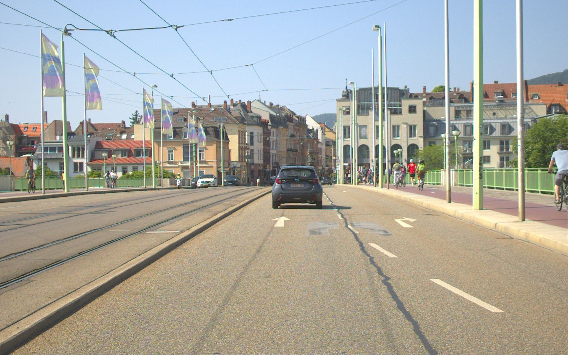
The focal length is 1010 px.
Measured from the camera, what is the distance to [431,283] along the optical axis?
1291 centimetres

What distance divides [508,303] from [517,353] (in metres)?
3.01

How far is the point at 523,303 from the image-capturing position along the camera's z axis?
11.1m

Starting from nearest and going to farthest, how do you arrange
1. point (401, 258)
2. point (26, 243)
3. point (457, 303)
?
point (457, 303) → point (401, 258) → point (26, 243)

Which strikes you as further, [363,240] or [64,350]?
[363,240]

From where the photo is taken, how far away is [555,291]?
12.2 m

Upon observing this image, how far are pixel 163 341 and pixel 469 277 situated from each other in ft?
20.1

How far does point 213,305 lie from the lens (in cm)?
1088

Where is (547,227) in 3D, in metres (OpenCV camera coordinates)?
(5.53, 1.10, 21.10)

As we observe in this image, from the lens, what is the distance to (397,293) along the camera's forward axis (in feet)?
39.2

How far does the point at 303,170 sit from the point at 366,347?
25677mm

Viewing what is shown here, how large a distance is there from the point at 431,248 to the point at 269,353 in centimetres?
1038

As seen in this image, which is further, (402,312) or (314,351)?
(402,312)

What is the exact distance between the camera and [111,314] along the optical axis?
33.4 ft

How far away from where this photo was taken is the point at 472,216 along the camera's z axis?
2719 centimetres

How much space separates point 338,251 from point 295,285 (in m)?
4.91

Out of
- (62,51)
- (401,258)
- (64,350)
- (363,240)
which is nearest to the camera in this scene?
(64,350)

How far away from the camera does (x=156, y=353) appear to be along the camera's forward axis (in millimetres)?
8134

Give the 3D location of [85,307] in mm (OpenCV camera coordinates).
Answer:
(-2023, 1361, 10433)

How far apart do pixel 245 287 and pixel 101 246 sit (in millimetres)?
6173

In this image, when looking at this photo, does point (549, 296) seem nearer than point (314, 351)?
No

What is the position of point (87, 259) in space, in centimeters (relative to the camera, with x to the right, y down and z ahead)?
(-292, 128, 1518)

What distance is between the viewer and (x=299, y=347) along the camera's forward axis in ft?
27.6
